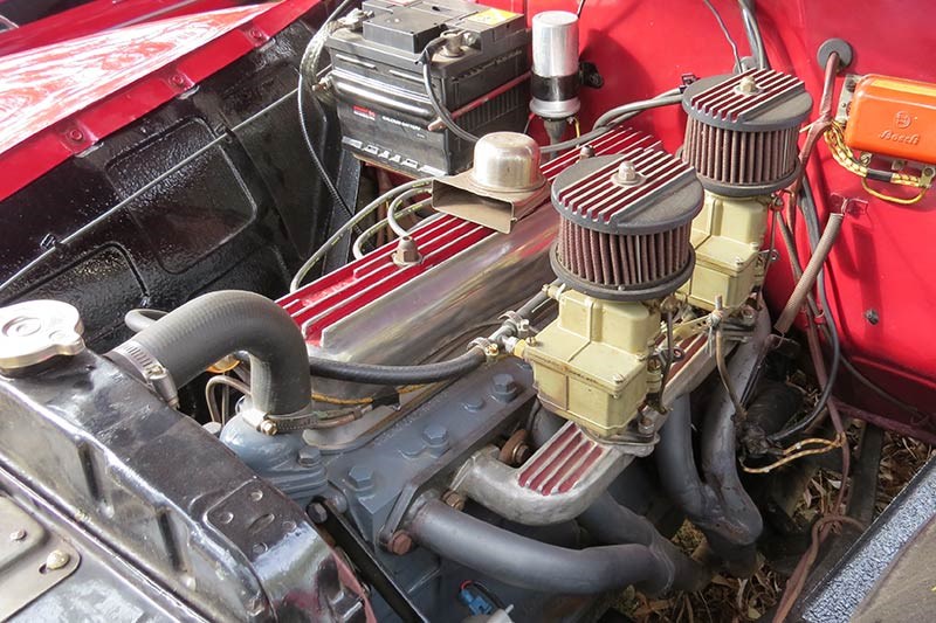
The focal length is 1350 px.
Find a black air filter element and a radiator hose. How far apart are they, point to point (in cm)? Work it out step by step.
Black air filter element: pixel (626, 225), depth ≈ 106.1 cm
Radiator hose: pixel (227, 337), depth ≈ 100.6 cm
Offset across the image ≈ 31.5 cm
Depth offset = 106.1 - 100.6 = 5.5 cm
Straight-line distance = √(offset across the image² + depth offset²) = √(31.5² + 5.5²) = 32.0 cm
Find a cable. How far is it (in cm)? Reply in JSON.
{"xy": [828, 326], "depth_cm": 140.2}
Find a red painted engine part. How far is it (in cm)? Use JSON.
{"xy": [429, 244], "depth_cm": 132.3}
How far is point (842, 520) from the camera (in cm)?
137.8
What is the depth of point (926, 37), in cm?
123.4
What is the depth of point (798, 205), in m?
1.380
